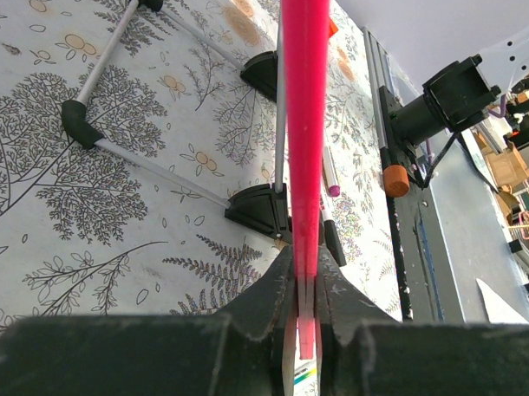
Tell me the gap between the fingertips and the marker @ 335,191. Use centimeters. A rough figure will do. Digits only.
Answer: 20
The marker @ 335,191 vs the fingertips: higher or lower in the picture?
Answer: higher
